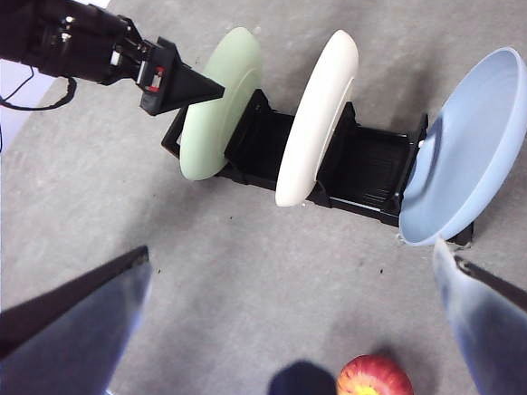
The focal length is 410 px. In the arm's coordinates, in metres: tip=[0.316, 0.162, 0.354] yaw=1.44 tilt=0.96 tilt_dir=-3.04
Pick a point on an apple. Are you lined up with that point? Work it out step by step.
Apple: pixel (376, 377)
Where the gripper would land if lowered straight down: (391, 367)
Gap right in the picture ~ -0.014 m
Gap up in the picture ~ -0.008 m
Picture right, in the arm's axes = (cos(yaw), sin(yaw)) = (cos(1.44), sin(1.44)) = (0.130, 0.991)
Picture up, in the arm's axes = (-sin(yaw), cos(yaw)) = (-0.991, 0.130)
Move = gap right * picture right + gap up * picture up = -0.014 * (0.130, 0.991) + (-0.008) * (-0.991, 0.130) = (0.006, -0.015) m
New position = tip + move = (0.316, 0.162) + (0.006, -0.015) = (0.322, 0.147) m
Length of the move = sqrt(0.006**2 + (-0.015)**2) = 0.016 m
Lined up (within 0.02 m)? 0.016 < 0.02, so yes
